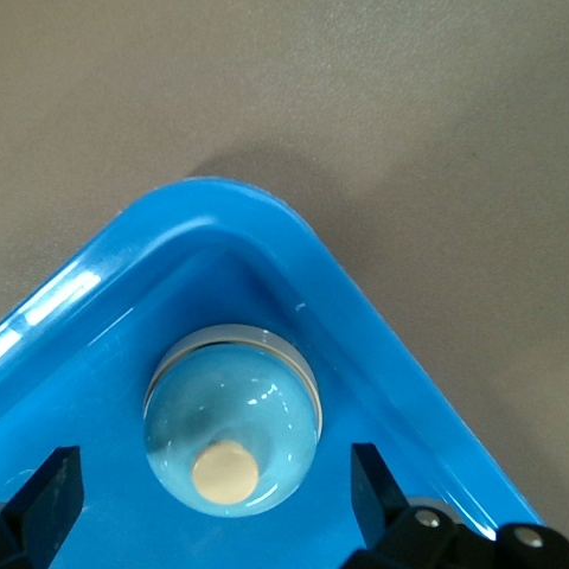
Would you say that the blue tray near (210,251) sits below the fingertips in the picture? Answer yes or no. no
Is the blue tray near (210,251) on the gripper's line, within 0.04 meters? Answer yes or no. no
